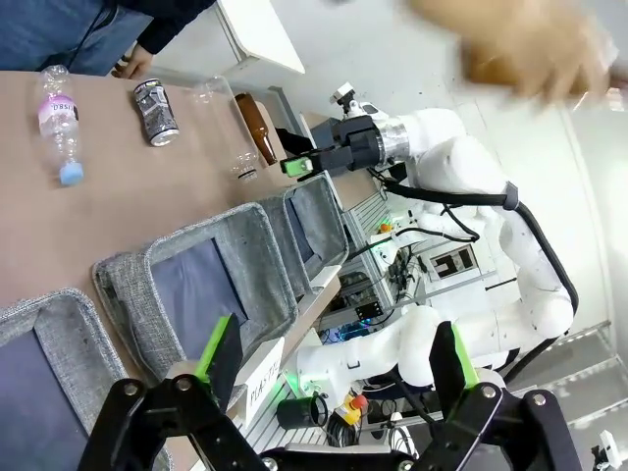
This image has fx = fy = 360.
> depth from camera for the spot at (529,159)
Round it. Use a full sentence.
The distance from the camera to the spot at (529,159) is 287 cm.
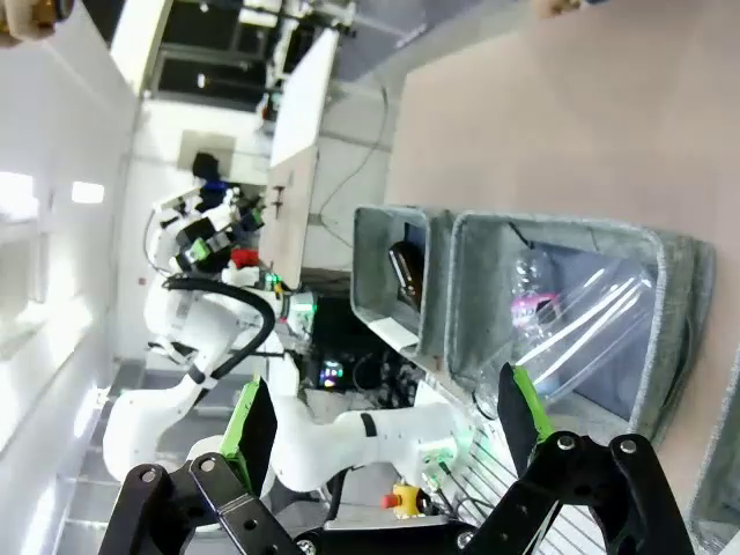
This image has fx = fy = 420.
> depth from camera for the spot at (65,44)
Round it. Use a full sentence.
The distance from the camera to the spot at (65,44) is 242 cm.
